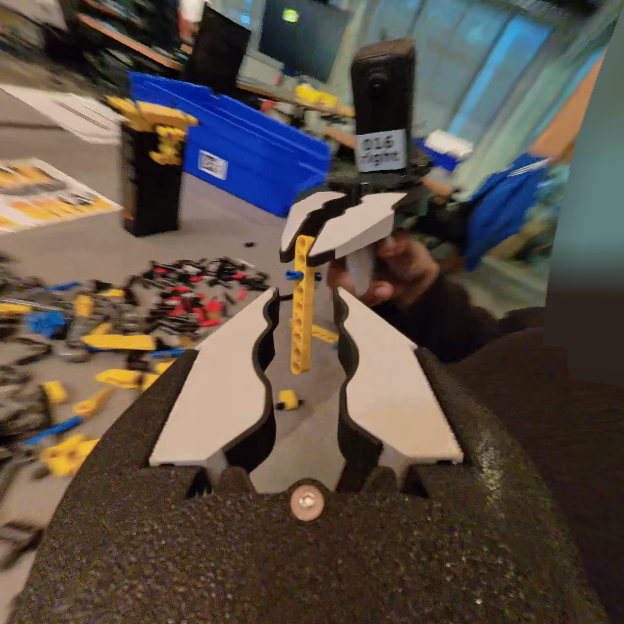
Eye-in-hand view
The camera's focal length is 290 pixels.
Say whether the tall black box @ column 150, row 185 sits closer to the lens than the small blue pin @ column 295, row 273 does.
no
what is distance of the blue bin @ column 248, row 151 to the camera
0.438 m
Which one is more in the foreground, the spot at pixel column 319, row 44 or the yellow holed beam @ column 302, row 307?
the yellow holed beam @ column 302, row 307
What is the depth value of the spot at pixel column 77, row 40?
2.705 m
